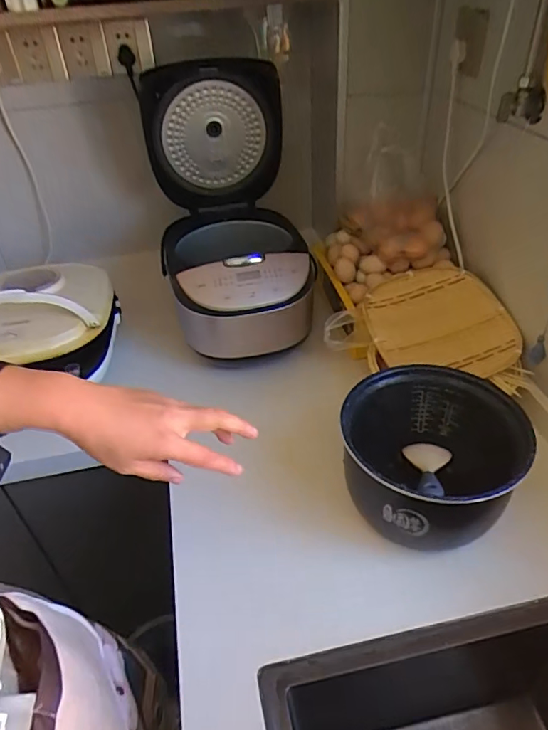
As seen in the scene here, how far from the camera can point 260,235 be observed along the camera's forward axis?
1027mm

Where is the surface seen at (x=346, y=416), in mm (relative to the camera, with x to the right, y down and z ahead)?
(93, 66, 644)

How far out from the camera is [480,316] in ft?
2.794

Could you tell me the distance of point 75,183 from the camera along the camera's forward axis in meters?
1.170

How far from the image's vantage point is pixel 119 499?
1044 millimetres

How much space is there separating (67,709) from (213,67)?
0.939 meters

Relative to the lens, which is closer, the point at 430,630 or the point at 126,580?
the point at 430,630

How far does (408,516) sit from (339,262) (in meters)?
0.569

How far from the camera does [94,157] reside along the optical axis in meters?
1.135

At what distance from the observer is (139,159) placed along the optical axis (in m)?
1.071

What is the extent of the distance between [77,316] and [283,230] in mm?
438

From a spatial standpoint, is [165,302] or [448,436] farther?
[165,302]

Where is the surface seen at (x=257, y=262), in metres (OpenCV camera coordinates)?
(-0.028, -0.172, 0.843)

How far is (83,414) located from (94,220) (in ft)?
3.047

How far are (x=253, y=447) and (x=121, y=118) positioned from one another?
2.423 feet

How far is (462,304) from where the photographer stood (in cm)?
87.1

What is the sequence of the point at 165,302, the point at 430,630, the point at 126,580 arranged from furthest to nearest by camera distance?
the point at 165,302
the point at 126,580
the point at 430,630

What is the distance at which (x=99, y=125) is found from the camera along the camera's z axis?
3.553 ft

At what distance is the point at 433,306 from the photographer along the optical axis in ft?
2.914

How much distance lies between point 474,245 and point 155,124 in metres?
0.673

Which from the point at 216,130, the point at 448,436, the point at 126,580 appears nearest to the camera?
the point at 448,436

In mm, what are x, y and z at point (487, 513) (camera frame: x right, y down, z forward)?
(265, 184, 626)

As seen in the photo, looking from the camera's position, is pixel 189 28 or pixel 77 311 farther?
pixel 189 28
